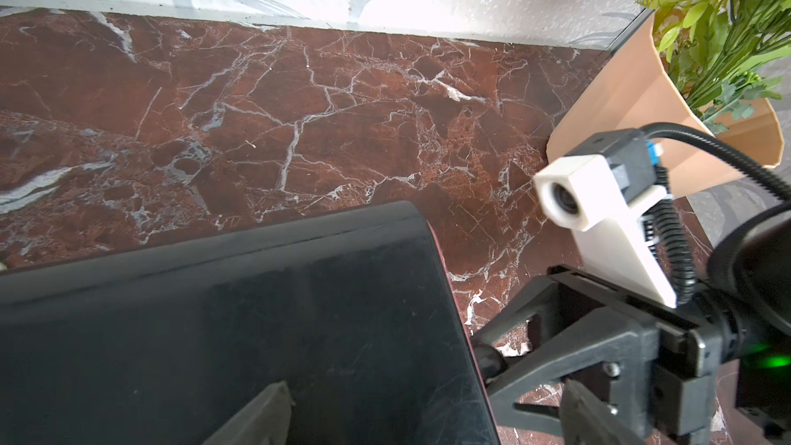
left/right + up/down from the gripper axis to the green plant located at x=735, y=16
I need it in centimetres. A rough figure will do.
Right: 29 cm, up: 13 cm.

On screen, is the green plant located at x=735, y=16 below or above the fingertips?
Above.

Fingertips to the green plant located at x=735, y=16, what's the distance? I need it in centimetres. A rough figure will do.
41 cm.

